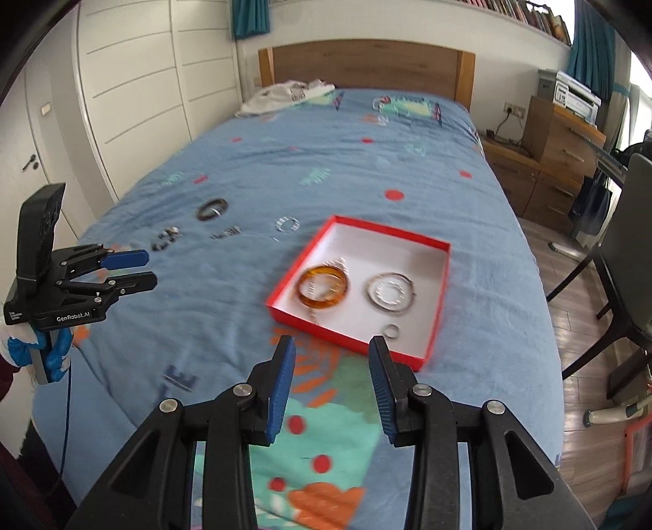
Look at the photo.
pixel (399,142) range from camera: 78 cm
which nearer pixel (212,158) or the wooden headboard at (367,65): pixel (212,158)
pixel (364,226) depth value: 41 cm
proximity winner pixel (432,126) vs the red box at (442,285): the red box at (442,285)
